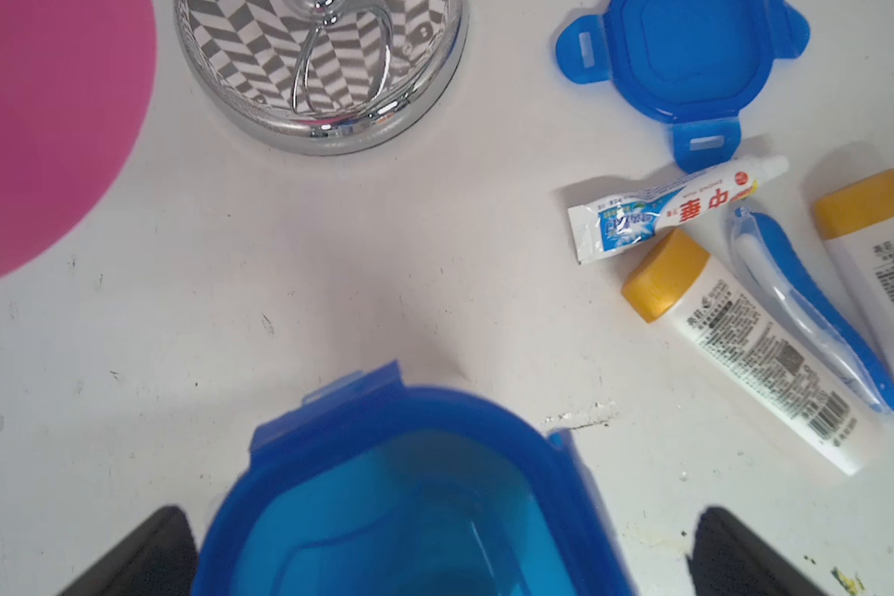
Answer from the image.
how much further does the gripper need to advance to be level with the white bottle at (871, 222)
approx. 14.9 cm
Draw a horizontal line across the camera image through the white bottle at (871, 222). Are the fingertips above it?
no
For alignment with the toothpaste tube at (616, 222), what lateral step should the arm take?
right 9.3 cm
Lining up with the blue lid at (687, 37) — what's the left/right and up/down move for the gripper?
right 13.4 cm; up 5.3 cm
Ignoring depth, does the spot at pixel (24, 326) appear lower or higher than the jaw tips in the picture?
higher
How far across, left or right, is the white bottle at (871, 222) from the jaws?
right 20.5 cm
